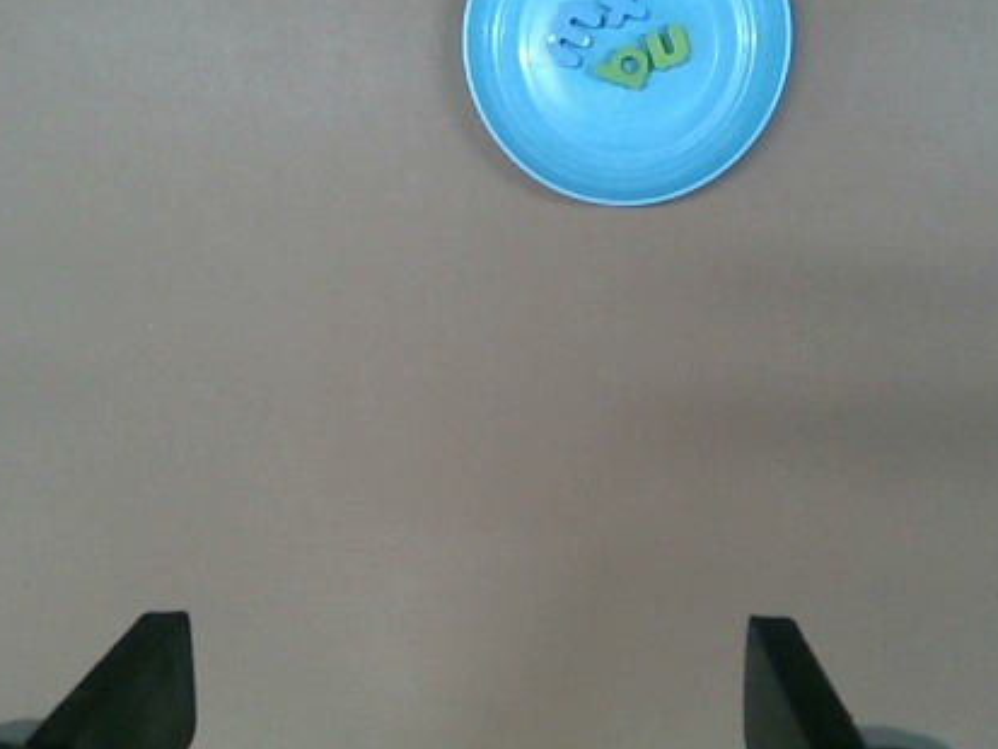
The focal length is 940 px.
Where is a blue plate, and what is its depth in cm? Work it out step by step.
Pixel: (629, 20)
Endpoints: (465, 36), (791, 36)
Span in the image = 791 - 465 = 326 px
Actual span ≈ 19.9 cm
Depth = focal length * actual span / span in the image = 940 * 19.9 / 326 = 57.4 cm
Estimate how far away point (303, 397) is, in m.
0.645
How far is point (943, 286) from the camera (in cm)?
61.4
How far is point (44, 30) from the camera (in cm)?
60.8
